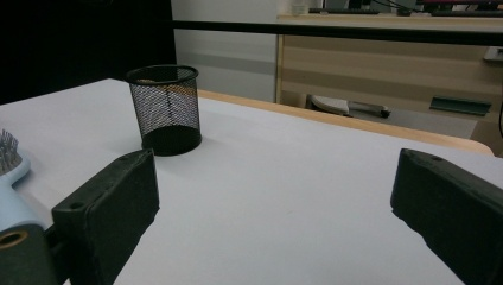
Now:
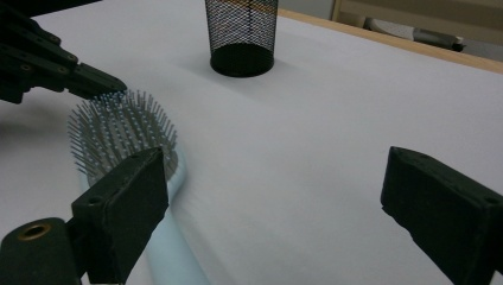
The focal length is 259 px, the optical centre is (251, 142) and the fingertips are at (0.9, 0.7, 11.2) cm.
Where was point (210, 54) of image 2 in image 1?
[141, 138]
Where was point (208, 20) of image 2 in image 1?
[135, 108]
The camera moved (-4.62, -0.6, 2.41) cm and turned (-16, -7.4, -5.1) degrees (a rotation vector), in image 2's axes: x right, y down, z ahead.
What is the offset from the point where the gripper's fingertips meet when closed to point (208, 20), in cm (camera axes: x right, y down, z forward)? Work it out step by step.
Same point in image 1: (135, 108)
Lens distortion: small
With the camera's turn undone = (135, 108) rotated by (16, 7.4, 5.1) degrees = (172, 24)
Disparity in x = 172 - 208 = -36 px
Pixels from centre = 172 - 251 = -79 px
Depth = (focal length · move right - pixels from centre · move ahead) / disparity = (259 · (-4.62) - (-79) · 2.41) / (-36) = (-1196.58 - (-190.39)) / (-36) = -1006.19 / (-36) = 27.9 cm
Right of the camera = (x - centre x) · depth / focal length = (208 - 251) · 27.9 / 259 = -4.6 cm
Down from the camera = (y - centre y) · depth / focal length = (20 - 142) · 27.9 / 259 = -13.1 cm
From the fingertips = (right, down, depth) - fingertips = (-4.6, -13.1, 27.9) - (0.9, 0.7, 11.2) = (-5.5, -13.8, 16.7) cm
Between the fingers? no
